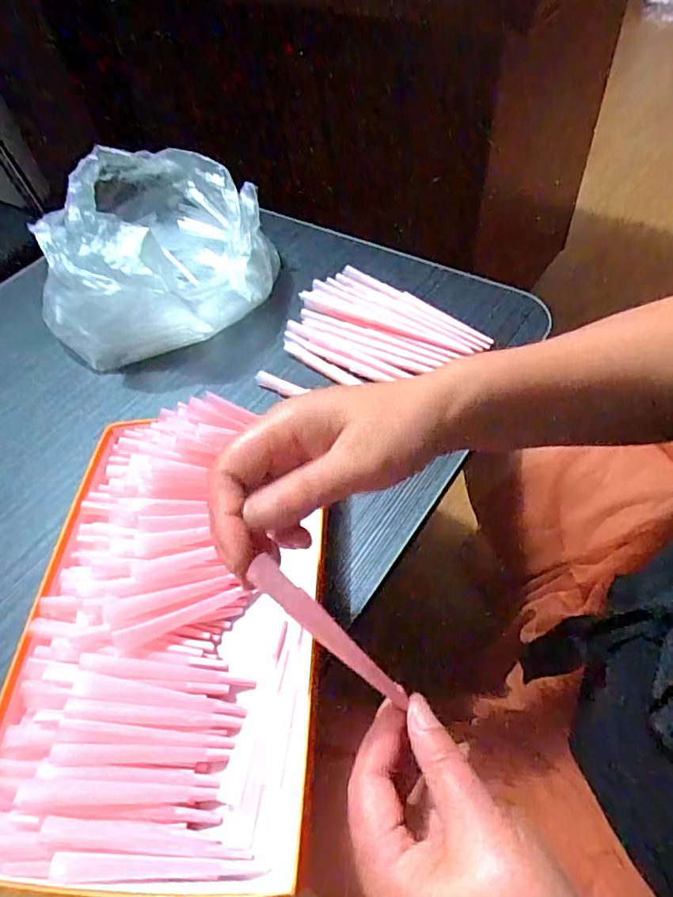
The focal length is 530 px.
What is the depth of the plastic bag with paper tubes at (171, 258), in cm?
56.4
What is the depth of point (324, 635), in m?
0.242
